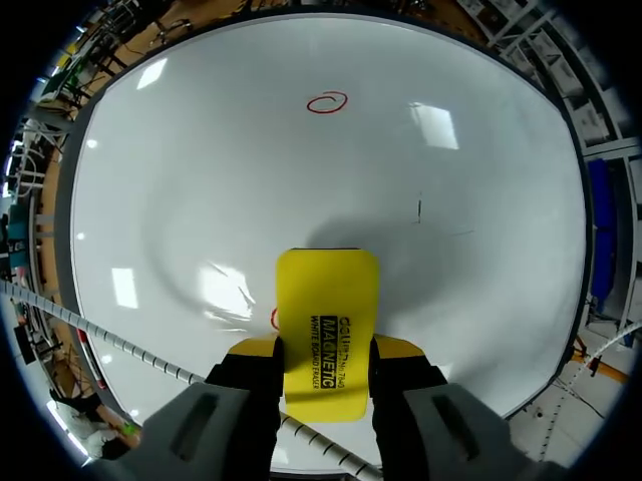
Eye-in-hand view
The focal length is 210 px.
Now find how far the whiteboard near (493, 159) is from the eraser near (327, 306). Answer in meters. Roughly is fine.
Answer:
Straight line: 0.20 m.
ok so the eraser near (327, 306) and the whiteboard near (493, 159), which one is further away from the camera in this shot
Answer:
The whiteboard, by depth.
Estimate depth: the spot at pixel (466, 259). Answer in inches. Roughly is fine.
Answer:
Estimated at 6 in.
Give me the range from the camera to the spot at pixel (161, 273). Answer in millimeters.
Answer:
It's about 141 mm away.
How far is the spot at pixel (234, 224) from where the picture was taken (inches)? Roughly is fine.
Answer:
Approximately 6 in.
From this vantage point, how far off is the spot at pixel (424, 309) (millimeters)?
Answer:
It's 150 mm away.
